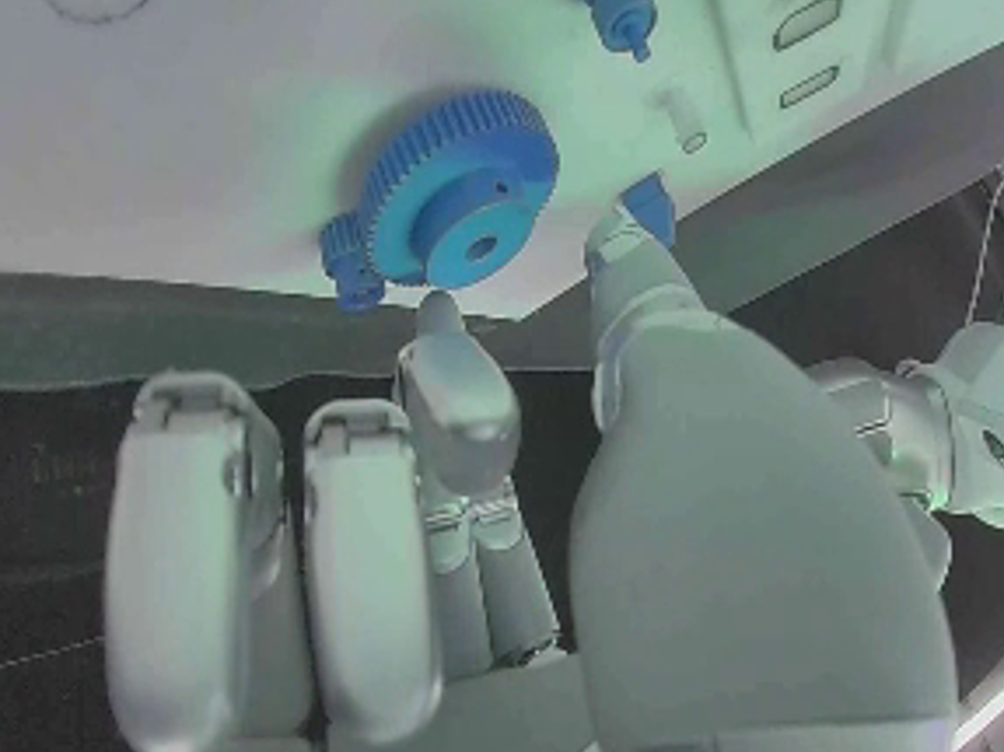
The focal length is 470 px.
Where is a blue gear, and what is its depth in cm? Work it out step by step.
Location: (467, 197)
Edges: (406, 284), (508, 93)
Span in the image = sqrt((508 - 406)^2 + (284 - 93)^2) = 217 px
Real span ≈ 5.7 cm
Depth = focal length * real span / span in the image = 470 * 5.7 / 217 = 12.3 cm
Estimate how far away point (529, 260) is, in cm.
23.5
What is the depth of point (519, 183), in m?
0.135
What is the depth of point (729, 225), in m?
0.301
